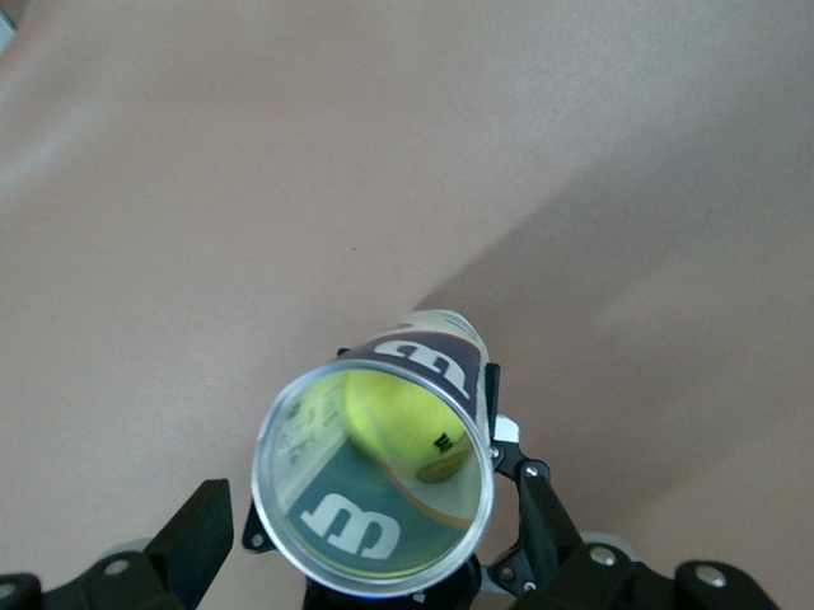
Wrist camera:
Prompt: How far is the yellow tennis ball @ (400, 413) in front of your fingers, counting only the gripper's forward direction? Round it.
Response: 5 centimetres

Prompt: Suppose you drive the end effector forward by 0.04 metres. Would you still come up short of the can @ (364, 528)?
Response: nope

